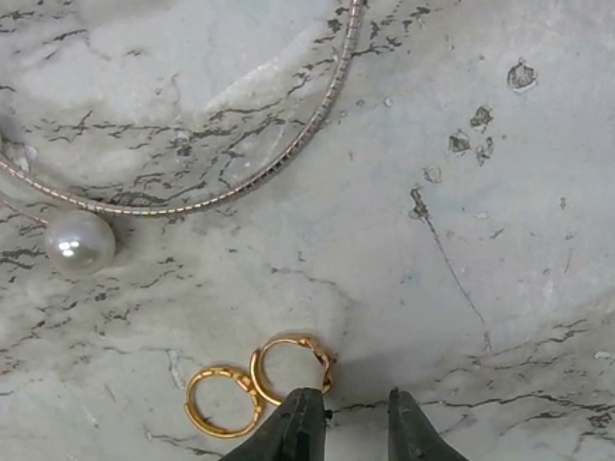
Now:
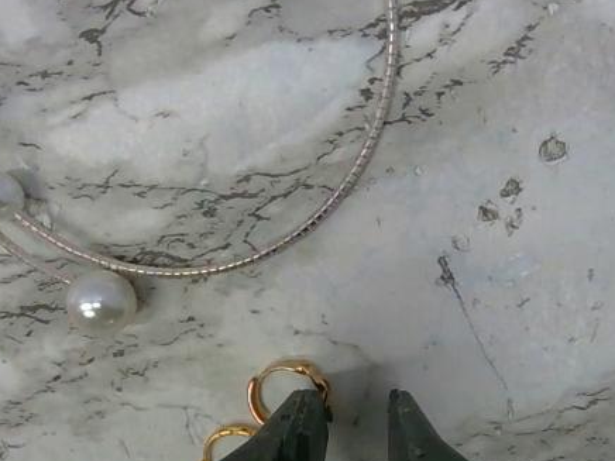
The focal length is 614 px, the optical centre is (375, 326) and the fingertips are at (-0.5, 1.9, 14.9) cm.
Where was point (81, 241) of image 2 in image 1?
[59, 184]
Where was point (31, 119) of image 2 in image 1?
[5, 61]
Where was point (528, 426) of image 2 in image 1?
[505, 360]
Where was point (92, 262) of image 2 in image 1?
[70, 204]
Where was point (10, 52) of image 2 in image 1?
out of view
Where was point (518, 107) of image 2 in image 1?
[485, 34]
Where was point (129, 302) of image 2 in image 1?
[108, 244]
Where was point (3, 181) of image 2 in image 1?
out of view
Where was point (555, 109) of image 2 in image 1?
[522, 34]
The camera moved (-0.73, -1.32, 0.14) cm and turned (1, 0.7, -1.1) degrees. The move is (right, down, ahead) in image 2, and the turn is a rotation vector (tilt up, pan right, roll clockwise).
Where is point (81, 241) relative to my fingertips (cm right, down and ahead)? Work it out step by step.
Match in image 1: (59, 184)
Lens distortion: small
With the camera's turn undone = (59, 184) rotated by (-1, -0.7, 1.1) degrees = (53, 188)
Parallax in y = 188 - 241 = -53 px
Pixels from centre = 188 - 326 = -138 px
Depth = (focal length * move down - pixels from centre * move ahead) / parallax = (614 * (-1.32) - (-138) * 0.14) / (-53) = (-810.48 - (-19.32)) / (-53) = -791.16 / (-53) = 14.9 cm
Right of the camera = (x - centre x) * depth / focal length = (81 - 375) * 14.9 / 614 = -7.1 cm
Down from the camera = (y - centre y) * depth / focal length = (241 - 326) * 14.9 / 614 = -2.1 cm
From the fingertips = (right, down, depth) - fingertips = (-7.1, -2.1, 14.9) - (-0.5, 1.9, 14.9) = (-6.6, -4.0, 0.0) cm
If I closed now, would that point be between the fingertips? no
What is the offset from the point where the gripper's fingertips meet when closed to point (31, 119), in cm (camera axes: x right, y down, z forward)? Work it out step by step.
Match in image 1: (5, 61)
Lens distortion: small
With the camera's turn undone = (5, 61) rotated by (-1, -0.7, 1.1) degrees = (3, 65)
Parallax in y = 65 - 119 = -54 px
Pixels from centre = 65 - 326 = -261 px
Depth = (focal length * move down - pixels from centre * move ahead) / parallax = (614 * (-1.32) - (-261) * 0.14) / (-54) = (-810.48 - (-36.54)) / (-54) = -773.94 / (-54) = 14.3 cm
Right of the camera = (x - centre x) * depth / focal length = (31 - 375) * 14.3 / 614 = -8.0 cm
Down from the camera = (y - centre y) * depth / focal length = (119 - 326) * 14.3 / 614 = -4.8 cm
From the fingertips = (right, down, depth) - fingertips = (-8.0, -4.8, 14.3) - (-0.5, 1.9, 14.9) = (-7.5, -6.7, -0.6) cm
If I closed now, would that point be between the fingertips? no
